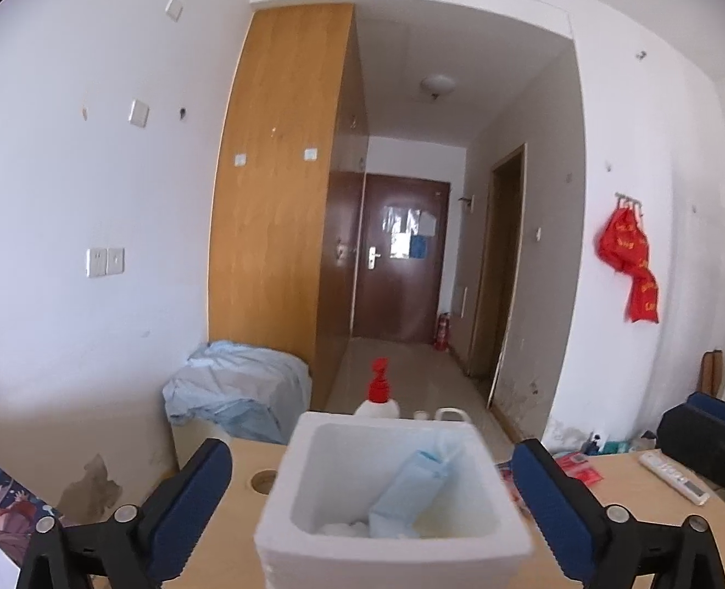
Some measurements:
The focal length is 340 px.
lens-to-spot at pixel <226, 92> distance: 1.45 m
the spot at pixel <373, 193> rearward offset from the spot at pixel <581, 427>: 2.46 m
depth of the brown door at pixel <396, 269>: 4.07 m
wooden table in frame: YES
